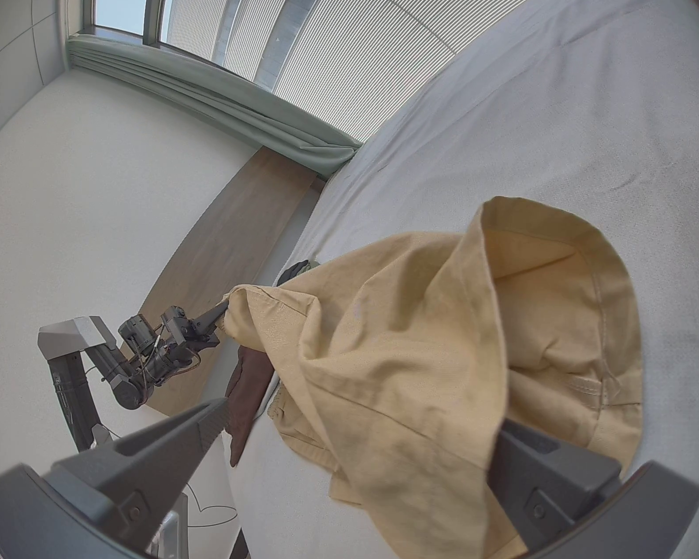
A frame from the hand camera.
**Question:** Which has more distance from the camera: pixel (x=257, y=300) or pixel (x=326, y=161)?
**Answer:** That would be pixel (x=326, y=161).

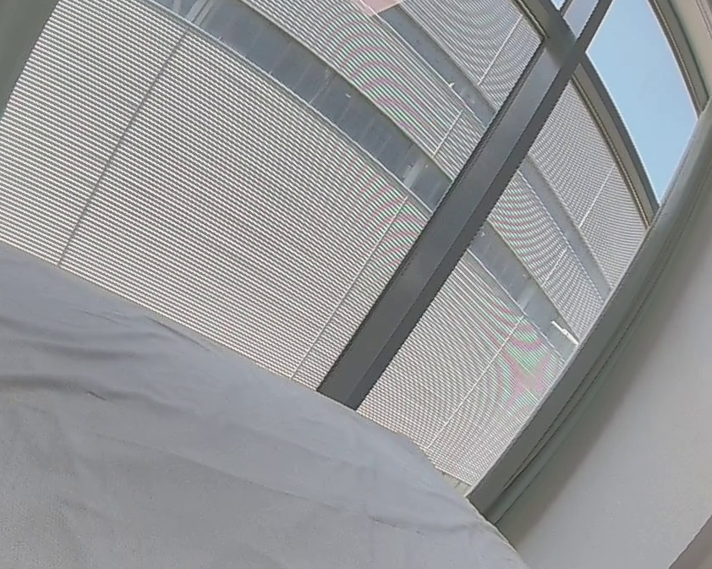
**Question:** Which has more distance from the camera: pixel (x=421, y=237) or pixel (x=132, y=87)?
**Answer:** That would be pixel (x=421, y=237).

